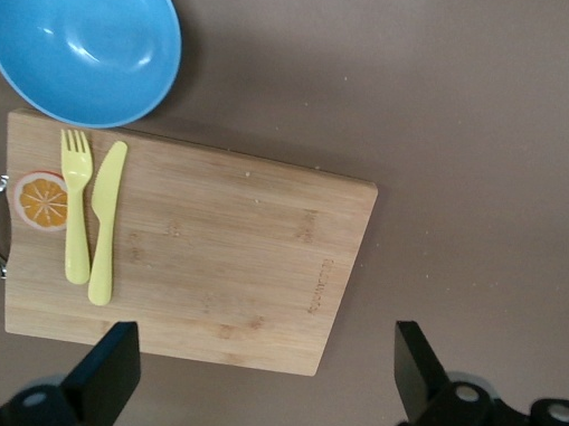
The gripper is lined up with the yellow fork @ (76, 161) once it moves one hundred seventy-nine millimetres to the left and forty-eight millimetres up.
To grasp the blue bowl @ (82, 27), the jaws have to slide left.
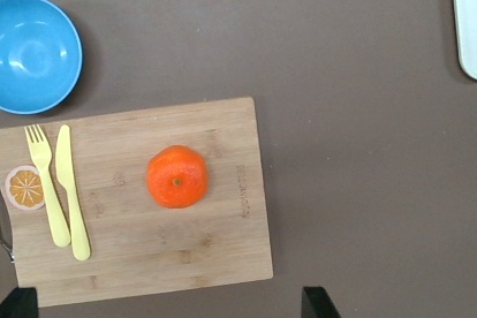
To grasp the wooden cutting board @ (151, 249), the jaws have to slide left.
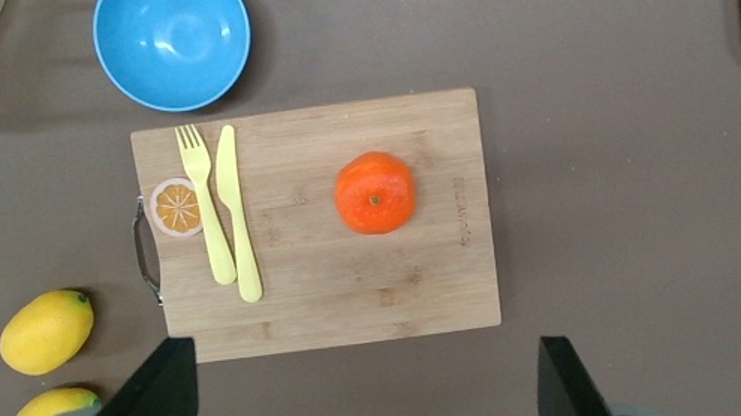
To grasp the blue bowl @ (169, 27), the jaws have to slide left.
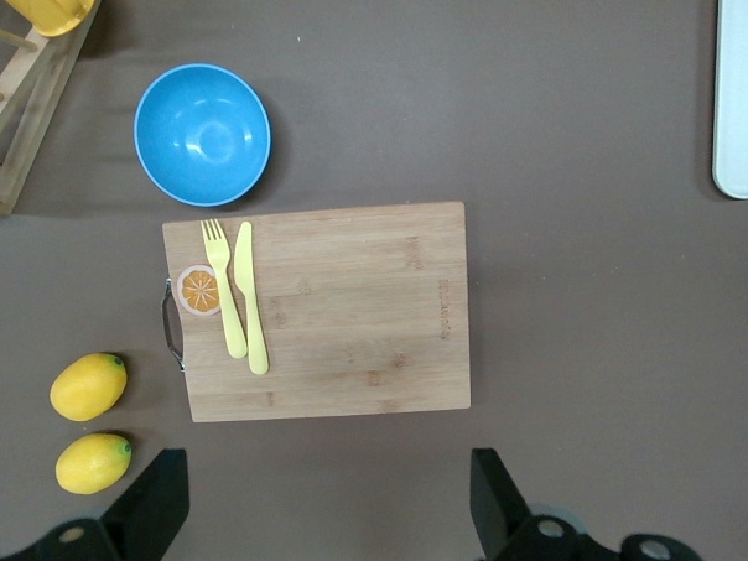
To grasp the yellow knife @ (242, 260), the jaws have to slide left.
